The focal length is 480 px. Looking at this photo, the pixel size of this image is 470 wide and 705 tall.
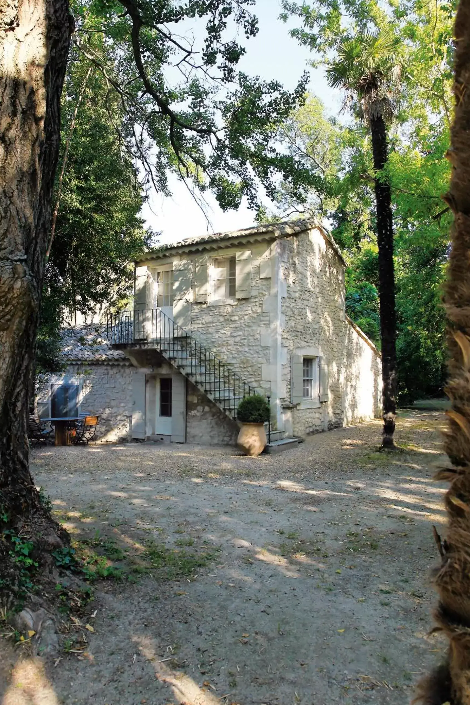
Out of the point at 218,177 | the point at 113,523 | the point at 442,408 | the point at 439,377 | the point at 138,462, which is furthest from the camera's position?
the point at 439,377

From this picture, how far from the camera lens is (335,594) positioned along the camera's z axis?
406 centimetres

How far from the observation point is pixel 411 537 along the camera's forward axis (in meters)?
5.50

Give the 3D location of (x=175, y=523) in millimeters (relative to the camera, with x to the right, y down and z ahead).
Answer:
(-720, 2045, 5842)

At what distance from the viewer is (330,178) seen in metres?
11.3

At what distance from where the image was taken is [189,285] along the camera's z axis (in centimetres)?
1339

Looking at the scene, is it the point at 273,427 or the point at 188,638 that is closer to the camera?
the point at 188,638

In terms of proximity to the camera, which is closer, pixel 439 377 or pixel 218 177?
pixel 218 177

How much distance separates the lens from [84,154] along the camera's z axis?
373 inches

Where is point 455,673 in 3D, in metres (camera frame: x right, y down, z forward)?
(0.60, 0.87, 1.35)

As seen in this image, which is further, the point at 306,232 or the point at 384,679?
the point at 306,232

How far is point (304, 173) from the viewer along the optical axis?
8063 mm

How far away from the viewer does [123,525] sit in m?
5.55

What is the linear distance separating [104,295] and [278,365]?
449 centimetres

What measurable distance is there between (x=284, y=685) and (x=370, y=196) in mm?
14494

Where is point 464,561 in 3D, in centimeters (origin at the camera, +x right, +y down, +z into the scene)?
(61, 55, 131)

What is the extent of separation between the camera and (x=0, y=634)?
281 centimetres

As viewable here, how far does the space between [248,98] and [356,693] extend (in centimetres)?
763

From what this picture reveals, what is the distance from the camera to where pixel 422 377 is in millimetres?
21929

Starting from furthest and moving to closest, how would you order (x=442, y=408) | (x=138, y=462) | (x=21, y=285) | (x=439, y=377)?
(x=439, y=377) → (x=138, y=462) → (x=21, y=285) → (x=442, y=408)

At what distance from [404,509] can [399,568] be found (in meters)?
2.13

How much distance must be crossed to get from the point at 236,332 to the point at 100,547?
27.7ft

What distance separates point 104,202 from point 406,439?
359 inches
